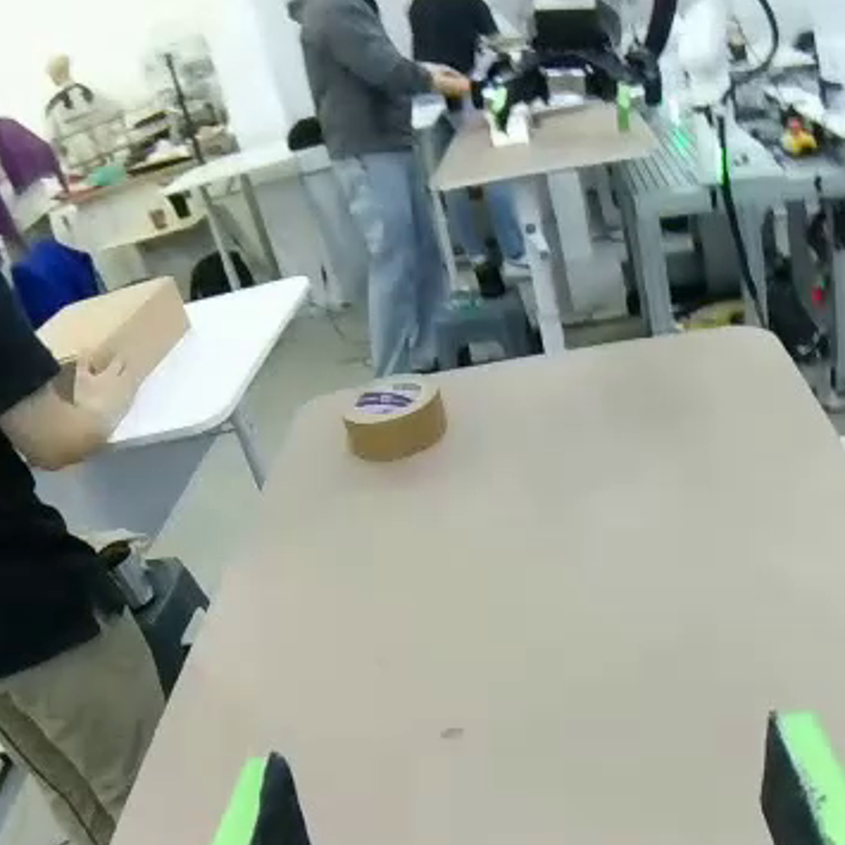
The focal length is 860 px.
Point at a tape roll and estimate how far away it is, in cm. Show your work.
Location: (393, 420)
Opposite edges: (348, 434), (441, 403)
Size in pixels = √((441 - 348)² + (434 - 403)²) = 98 px
True size ≈ 10.4 cm
Depth = focal length · true size / size in pixels = 860 · 10.4 / 98 = 91.3 cm
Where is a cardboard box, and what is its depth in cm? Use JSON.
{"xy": [134, 324], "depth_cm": 134.6}
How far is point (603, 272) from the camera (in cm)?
366.8
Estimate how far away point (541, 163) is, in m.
2.070
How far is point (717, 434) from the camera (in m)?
0.817
